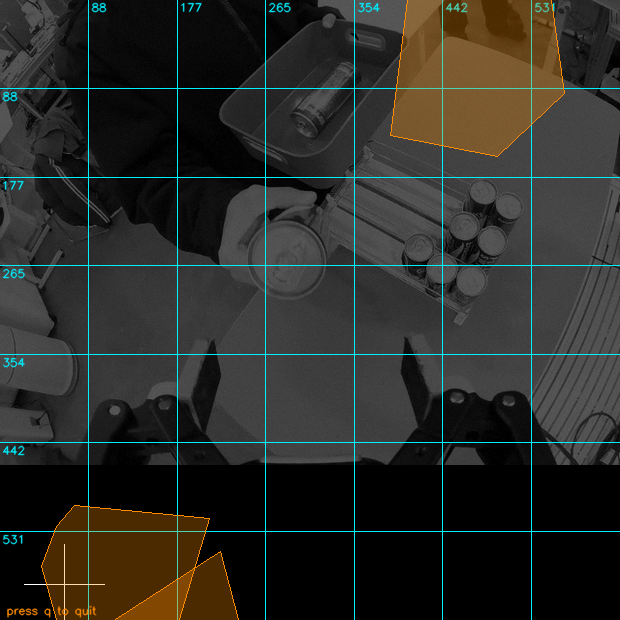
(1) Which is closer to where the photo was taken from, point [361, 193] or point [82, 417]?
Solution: point [361, 193]
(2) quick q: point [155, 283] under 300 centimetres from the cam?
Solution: yes
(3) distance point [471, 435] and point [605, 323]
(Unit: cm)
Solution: 87.1
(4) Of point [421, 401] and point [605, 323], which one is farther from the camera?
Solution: point [605, 323]
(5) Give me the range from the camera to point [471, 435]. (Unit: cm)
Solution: 8.8
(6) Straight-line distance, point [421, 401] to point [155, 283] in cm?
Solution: 205.9
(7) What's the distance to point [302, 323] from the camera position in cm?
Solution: 69.9
